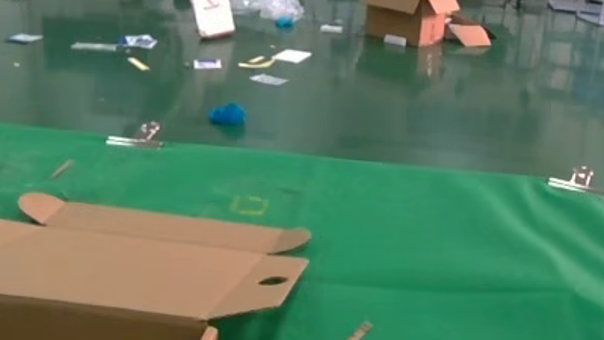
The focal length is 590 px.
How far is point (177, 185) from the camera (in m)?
0.703
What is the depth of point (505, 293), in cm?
55.6
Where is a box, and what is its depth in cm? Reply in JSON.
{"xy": [414, 15], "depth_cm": 431.0}
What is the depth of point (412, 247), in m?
0.615
